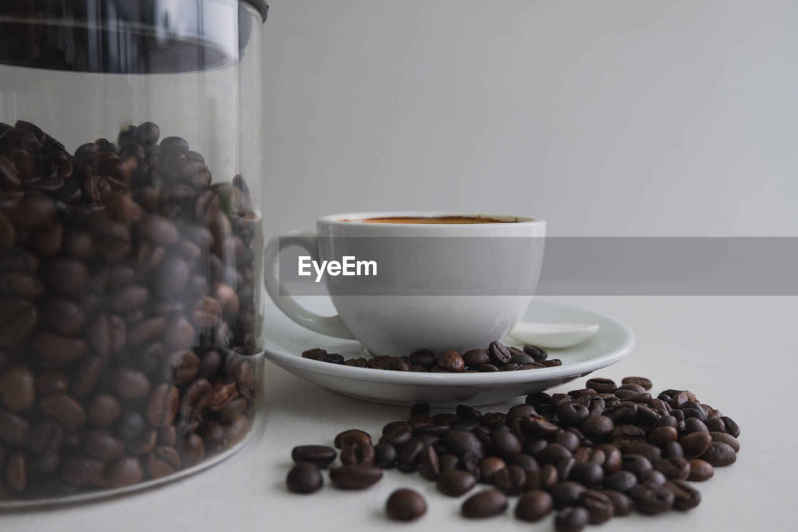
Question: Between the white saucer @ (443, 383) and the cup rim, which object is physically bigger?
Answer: the white saucer

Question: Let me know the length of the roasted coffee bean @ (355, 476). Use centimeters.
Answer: around 1.5 centimeters

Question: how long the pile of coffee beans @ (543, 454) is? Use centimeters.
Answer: around 13.6 centimeters

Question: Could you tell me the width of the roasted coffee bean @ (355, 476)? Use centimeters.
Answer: around 0.7 centimeters

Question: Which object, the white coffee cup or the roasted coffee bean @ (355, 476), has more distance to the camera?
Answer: the white coffee cup

